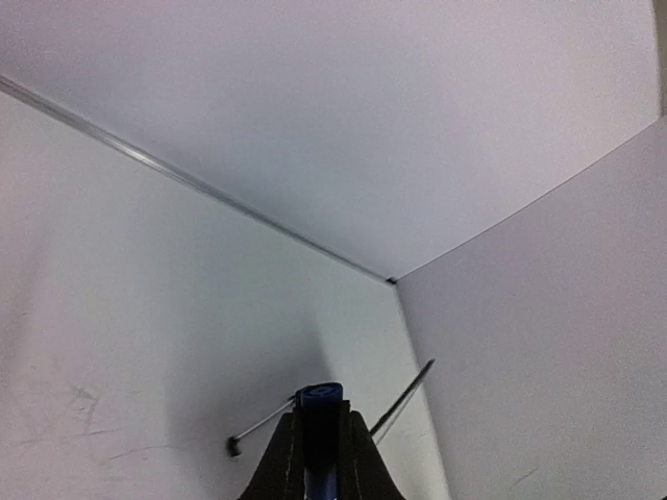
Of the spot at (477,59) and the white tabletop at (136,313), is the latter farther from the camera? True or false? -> False.
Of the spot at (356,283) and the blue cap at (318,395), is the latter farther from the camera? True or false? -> False.
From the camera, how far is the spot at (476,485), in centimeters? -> 65.6cm.
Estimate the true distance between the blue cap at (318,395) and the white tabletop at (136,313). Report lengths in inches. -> 14.7in.
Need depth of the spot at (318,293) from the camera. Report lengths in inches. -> 27.9in.
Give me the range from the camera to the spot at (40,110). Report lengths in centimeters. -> 38.3cm.
